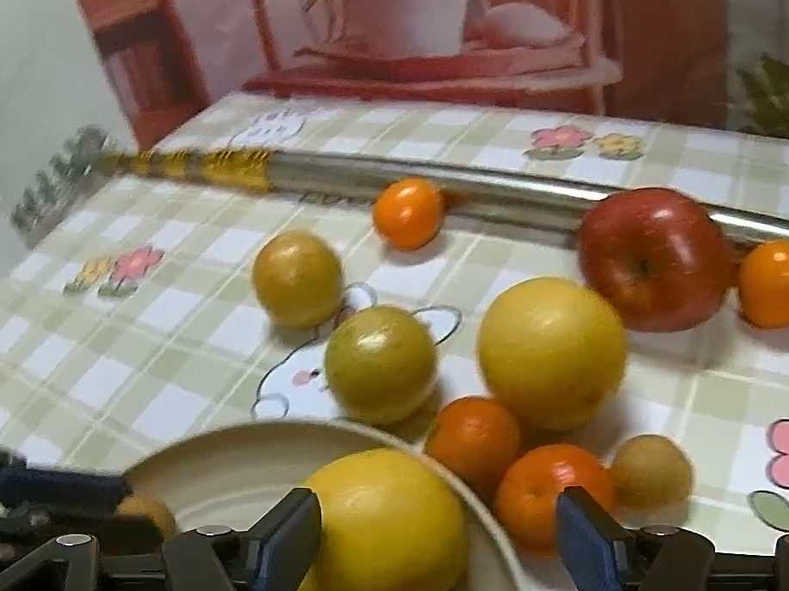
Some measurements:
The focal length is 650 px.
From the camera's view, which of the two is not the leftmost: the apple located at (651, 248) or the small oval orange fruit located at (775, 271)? The small oval orange fruit
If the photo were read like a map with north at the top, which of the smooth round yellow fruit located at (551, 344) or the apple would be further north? The apple
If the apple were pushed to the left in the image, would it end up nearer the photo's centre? Yes
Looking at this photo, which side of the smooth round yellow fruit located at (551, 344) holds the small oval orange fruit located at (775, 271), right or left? Right
